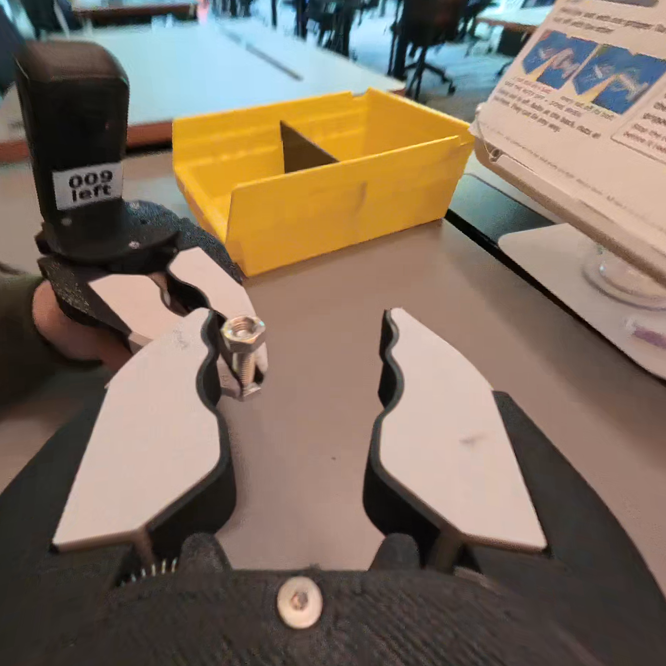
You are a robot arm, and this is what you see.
depth reading for the tilted stand seen at (x=633, y=76)	28.8 cm
the yellow bin seen at (x=317, y=174) distance from lens	34.5 cm
range the tilted stand seen at (x=633, y=76) to the yellow bin seen at (x=317, y=174)	23.3 cm
